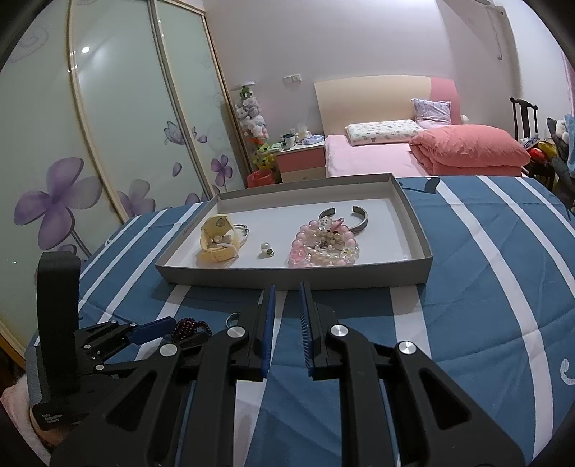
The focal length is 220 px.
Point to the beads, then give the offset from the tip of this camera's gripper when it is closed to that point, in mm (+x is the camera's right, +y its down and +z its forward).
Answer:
(189, 328), offset (-100, 61, 66)

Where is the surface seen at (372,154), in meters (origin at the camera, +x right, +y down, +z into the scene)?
(0.582, -0.533, 1.362)

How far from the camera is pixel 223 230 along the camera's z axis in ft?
1.09

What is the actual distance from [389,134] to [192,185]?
5.070 ft

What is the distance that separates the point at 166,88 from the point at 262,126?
3.345ft

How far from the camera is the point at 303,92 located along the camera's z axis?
6.010 feet

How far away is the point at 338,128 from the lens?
1.91m

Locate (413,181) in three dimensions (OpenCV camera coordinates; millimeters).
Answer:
(232, -94, 354)

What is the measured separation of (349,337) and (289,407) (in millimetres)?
109

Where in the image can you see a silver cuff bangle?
[354, 217]

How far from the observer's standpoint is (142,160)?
1.03 m

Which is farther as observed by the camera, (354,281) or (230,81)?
(230,81)

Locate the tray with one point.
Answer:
[295,278]

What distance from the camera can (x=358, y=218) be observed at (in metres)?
0.30

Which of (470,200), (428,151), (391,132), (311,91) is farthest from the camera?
(311,91)

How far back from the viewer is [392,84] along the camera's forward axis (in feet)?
5.10

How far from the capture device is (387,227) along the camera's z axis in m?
0.27

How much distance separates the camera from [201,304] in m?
0.23

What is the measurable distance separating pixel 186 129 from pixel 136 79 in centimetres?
56.2

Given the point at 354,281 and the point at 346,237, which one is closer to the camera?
the point at 354,281
